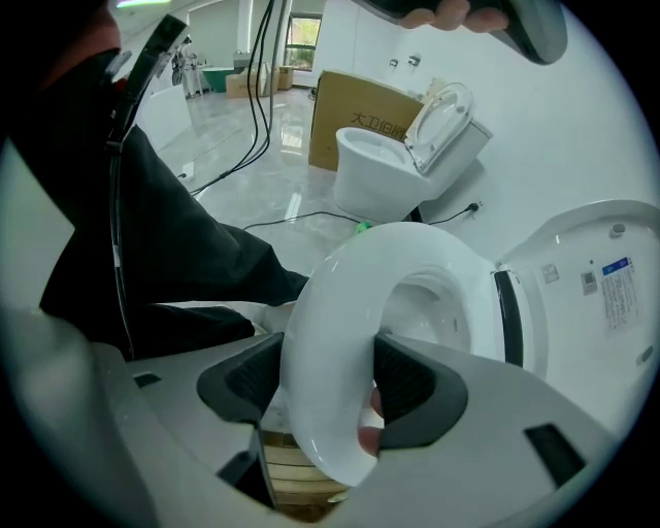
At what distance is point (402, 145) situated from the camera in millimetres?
744

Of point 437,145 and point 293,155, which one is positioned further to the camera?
point 293,155

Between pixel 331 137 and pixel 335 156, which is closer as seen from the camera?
pixel 331 137

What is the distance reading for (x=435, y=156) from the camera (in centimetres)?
50.2

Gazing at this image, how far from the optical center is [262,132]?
4.112 feet

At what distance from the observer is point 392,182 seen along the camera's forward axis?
671 mm

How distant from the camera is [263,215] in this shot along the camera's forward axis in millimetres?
839

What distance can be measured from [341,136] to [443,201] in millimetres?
669

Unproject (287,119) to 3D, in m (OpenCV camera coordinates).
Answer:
(-0.510, -1.742, 1.487)

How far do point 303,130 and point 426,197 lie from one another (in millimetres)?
1507

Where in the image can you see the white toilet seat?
(339, 339)

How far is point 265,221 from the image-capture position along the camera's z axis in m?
0.826

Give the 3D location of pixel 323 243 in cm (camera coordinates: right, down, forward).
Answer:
(-2.9, -9.1, 83.5)

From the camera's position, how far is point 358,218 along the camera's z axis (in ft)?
3.165

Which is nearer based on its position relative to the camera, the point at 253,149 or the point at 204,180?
the point at 204,180

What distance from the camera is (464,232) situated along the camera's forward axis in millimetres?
596

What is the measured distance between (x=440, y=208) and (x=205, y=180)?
1559mm

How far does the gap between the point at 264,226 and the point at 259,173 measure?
48.8cm
